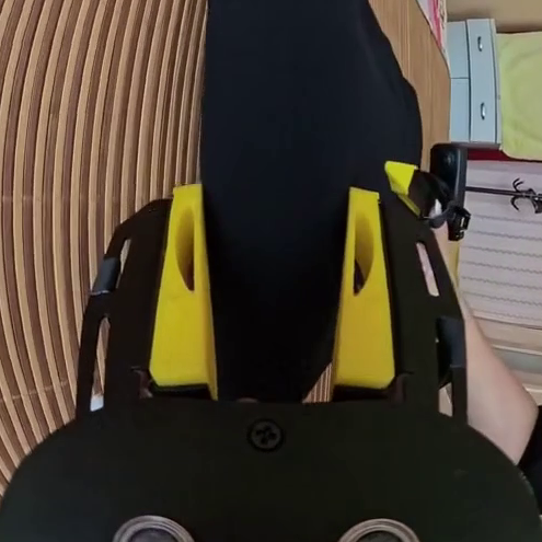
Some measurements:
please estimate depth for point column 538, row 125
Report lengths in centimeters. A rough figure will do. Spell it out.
One hundred forty-nine centimetres.
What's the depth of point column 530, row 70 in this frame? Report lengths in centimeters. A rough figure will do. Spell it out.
One hundred thirty-seven centimetres.
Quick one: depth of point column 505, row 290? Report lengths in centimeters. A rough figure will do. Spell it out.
Two hundred seventeen centimetres.
